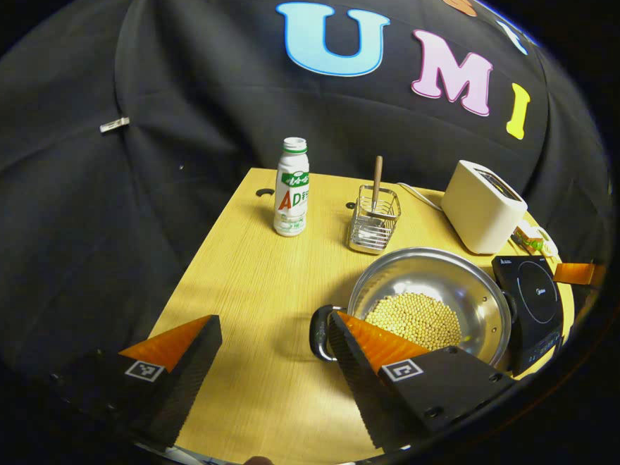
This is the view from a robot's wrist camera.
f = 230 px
### Depth of the white bottle located at (292, 196) from the viewer? Tell me briefly.
Around 372 mm.

### Depth of the steel pot located at (461, 284) from the viewer? Tell me briefly.
Around 278 mm.

### What gripper opening do I need for the white bottle located at (292, 196)? Answer in a sentence.
I'd put it at 55 mm.

